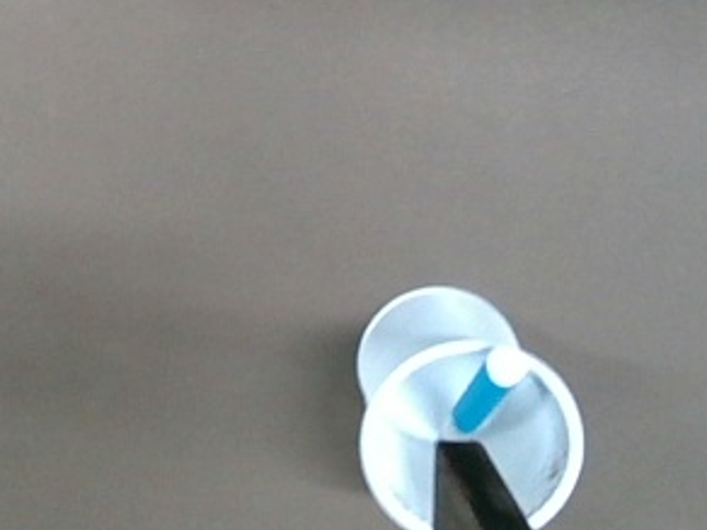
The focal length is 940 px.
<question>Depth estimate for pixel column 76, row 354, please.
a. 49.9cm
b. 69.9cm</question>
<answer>a</answer>
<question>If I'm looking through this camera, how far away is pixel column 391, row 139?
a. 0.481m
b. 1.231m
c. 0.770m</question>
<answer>a</answer>
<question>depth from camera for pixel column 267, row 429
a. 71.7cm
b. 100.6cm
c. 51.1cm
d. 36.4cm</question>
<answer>c</answer>
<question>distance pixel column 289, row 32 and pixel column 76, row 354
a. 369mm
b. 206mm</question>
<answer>b</answer>
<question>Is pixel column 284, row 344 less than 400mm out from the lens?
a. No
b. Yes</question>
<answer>a</answer>
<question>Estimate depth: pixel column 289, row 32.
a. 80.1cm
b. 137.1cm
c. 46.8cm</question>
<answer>c</answer>
